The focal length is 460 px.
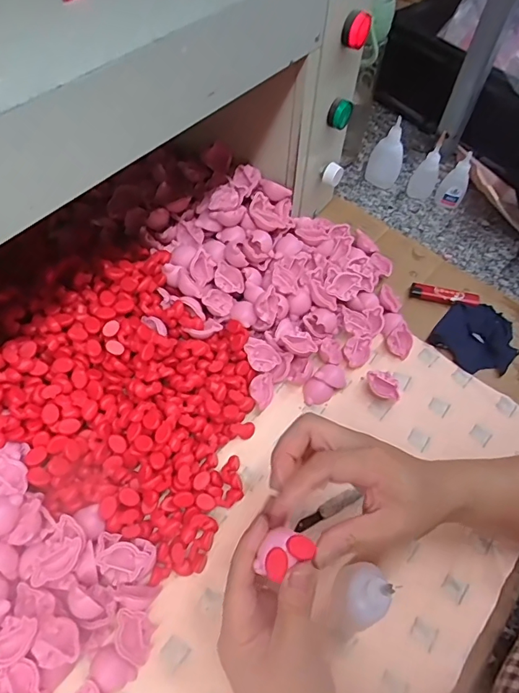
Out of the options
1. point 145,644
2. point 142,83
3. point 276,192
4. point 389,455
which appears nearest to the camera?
point 142,83

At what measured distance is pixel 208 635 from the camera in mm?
341

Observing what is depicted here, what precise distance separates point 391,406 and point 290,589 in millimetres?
231

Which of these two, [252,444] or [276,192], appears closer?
[252,444]

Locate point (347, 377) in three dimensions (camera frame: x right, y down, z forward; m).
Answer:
(0.090, 0.031, 0.467)

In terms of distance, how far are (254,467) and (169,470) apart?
0.08 meters

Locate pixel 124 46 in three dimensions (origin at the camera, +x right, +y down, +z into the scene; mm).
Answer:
(-74, -165, 253)

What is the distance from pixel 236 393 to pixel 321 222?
261mm

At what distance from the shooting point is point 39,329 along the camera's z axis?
39.1 cm

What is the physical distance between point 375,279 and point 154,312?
9.58 inches

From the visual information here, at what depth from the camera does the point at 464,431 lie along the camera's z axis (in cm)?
44.0

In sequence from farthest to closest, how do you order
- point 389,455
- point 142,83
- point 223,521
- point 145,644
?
1. point 223,521
2. point 145,644
3. point 389,455
4. point 142,83

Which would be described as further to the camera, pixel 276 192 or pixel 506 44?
pixel 506 44

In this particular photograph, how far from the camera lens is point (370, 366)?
466 mm

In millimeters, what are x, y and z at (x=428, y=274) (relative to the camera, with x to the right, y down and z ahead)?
(201, -85, 544)

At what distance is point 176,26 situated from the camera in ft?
0.88

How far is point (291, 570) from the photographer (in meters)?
0.27

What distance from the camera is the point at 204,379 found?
1.390 ft

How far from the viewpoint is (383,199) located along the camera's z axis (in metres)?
0.62

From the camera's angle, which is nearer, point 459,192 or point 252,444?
point 252,444

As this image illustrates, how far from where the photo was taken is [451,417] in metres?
0.45

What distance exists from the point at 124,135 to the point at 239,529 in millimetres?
309

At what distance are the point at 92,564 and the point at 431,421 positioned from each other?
319 mm
